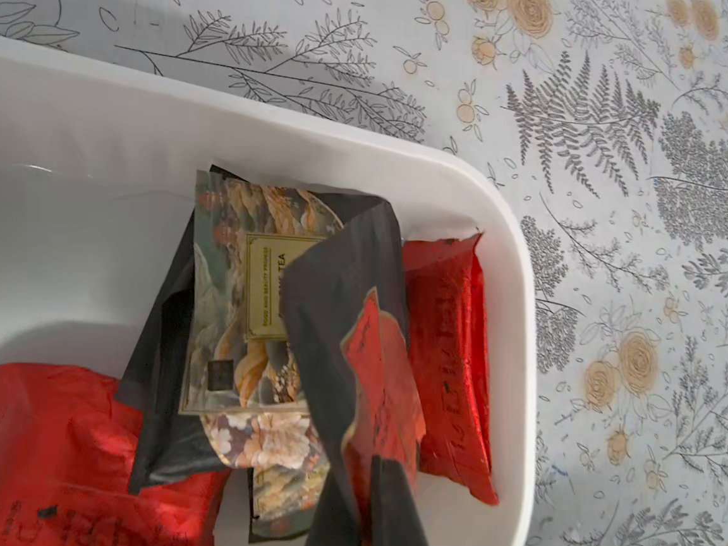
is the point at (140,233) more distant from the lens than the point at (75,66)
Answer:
yep
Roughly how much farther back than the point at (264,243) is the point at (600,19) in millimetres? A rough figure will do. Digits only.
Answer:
150
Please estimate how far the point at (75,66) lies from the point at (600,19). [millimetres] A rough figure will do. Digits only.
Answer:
343
